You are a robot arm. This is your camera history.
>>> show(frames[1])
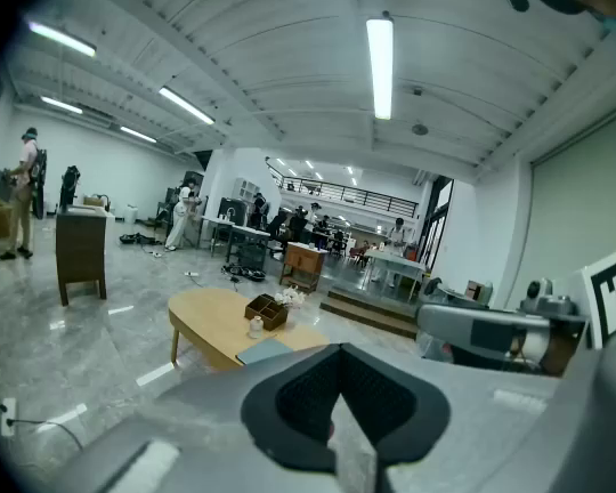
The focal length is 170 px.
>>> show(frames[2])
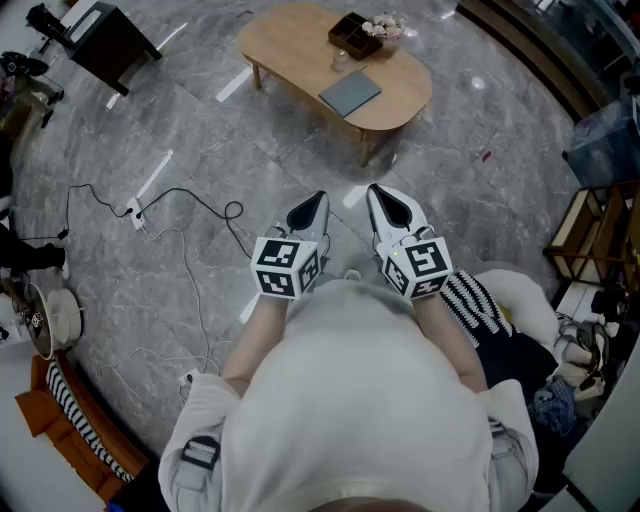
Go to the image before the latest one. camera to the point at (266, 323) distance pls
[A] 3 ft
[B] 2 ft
A
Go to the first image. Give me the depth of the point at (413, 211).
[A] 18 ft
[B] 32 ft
A
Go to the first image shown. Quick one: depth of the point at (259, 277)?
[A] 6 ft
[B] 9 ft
B
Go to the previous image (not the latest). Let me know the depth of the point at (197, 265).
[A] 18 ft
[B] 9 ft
B
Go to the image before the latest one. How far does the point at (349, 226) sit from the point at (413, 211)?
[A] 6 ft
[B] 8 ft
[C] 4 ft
B
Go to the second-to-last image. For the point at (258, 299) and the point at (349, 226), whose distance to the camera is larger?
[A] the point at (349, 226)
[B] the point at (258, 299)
A
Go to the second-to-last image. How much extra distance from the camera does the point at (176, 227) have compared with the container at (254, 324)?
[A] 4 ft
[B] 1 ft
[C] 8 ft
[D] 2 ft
C
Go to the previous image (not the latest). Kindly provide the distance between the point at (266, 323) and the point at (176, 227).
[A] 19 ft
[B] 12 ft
B
